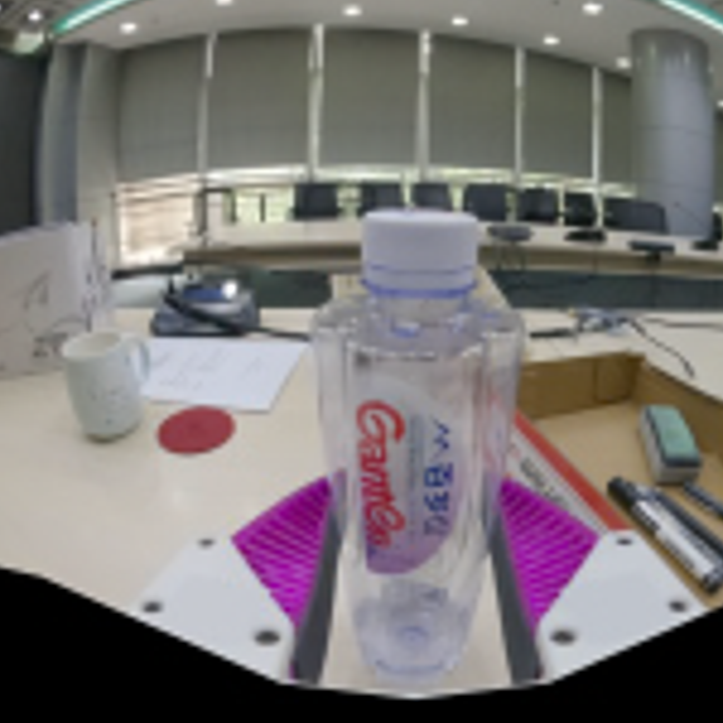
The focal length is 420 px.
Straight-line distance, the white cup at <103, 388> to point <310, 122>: 505 cm.
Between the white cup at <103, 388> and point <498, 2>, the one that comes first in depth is the white cup at <103, 388>.
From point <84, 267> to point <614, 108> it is 685 cm.
